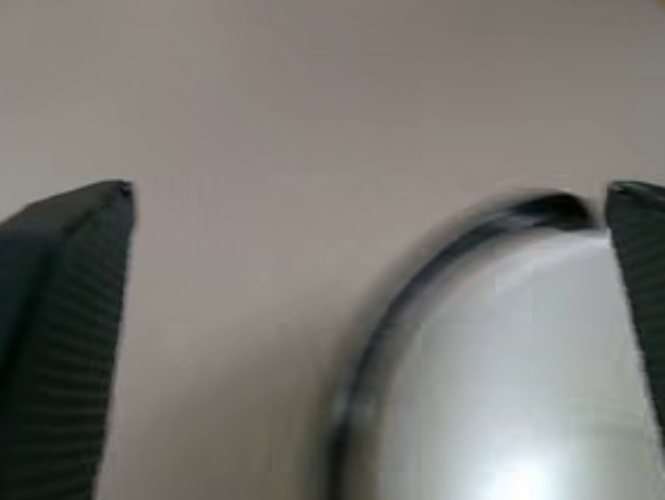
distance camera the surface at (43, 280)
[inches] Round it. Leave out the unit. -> 3
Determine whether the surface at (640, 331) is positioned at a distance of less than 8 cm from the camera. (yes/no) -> no
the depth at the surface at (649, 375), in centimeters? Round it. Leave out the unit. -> 10
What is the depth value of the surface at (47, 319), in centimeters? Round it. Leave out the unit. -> 7
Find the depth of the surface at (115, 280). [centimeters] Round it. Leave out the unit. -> 9
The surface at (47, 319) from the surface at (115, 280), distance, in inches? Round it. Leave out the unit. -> 1
